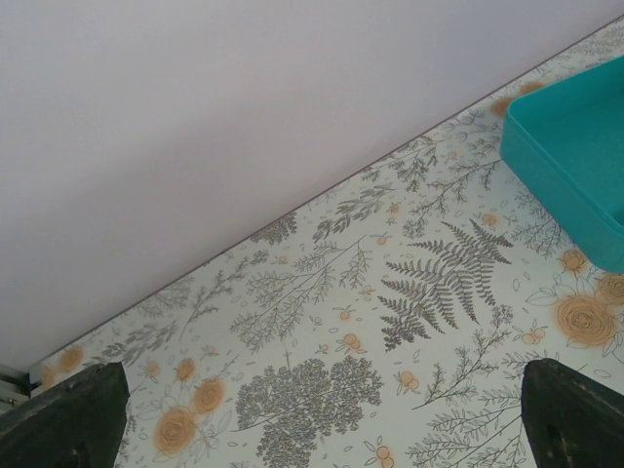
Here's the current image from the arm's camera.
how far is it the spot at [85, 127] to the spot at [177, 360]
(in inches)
Approximately 9.1 in
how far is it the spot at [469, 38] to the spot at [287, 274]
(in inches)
Approximately 12.5 in
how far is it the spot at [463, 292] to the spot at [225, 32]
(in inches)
Approximately 11.7 in
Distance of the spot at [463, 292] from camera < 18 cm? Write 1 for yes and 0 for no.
0
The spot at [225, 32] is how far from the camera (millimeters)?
Approximately 329 mm
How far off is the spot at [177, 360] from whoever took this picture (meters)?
Approximately 0.416 m
